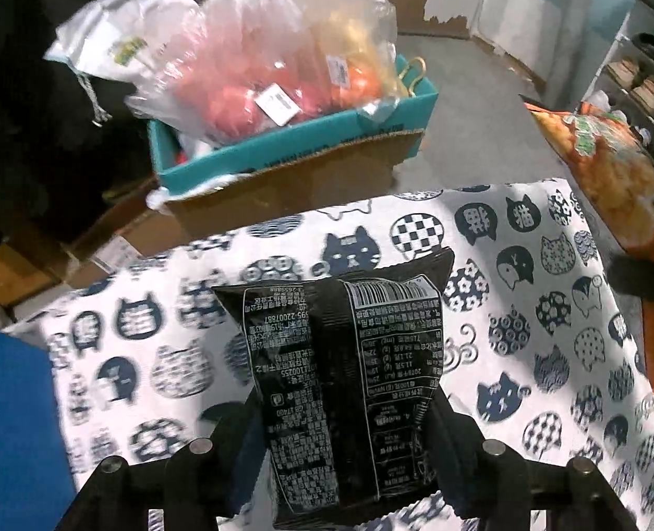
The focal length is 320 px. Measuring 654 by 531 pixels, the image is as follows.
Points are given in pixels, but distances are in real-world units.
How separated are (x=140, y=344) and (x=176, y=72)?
0.219m

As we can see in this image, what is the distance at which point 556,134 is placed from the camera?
4.14 inches

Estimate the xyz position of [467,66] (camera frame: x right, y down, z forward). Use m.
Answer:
(0.592, -0.901, 1.113)

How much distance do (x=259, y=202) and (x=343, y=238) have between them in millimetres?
203

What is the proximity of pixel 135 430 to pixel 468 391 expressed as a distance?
0.732ft

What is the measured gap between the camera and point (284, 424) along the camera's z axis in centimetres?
9.2

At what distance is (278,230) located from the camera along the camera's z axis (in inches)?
8.51

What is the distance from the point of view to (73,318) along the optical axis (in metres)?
0.185

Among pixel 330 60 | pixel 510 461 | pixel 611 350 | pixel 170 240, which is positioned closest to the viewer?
pixel 510 461

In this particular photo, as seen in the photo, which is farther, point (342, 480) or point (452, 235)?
point (452, 235)

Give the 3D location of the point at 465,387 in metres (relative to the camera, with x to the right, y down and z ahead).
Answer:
(0.094, 0.082, 0.190)

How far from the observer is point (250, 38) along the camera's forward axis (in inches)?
9.54

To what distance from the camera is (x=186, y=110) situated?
0.269 meters

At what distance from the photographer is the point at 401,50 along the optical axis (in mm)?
1141

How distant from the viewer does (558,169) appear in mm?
827

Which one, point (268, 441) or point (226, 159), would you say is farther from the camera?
point (226, 159)

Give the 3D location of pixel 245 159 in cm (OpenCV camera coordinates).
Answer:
(-8.6, -11.3, 31.8)

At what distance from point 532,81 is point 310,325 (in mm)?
1666

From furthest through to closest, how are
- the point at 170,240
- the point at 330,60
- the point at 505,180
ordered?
the point at 505,180, the point at 170,240, the point at 330,60

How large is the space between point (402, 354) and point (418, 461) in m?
0.042

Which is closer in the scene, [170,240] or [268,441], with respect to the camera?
[268,441]

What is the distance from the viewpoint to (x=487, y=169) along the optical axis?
0.802 metres

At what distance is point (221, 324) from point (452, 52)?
1.572 meters
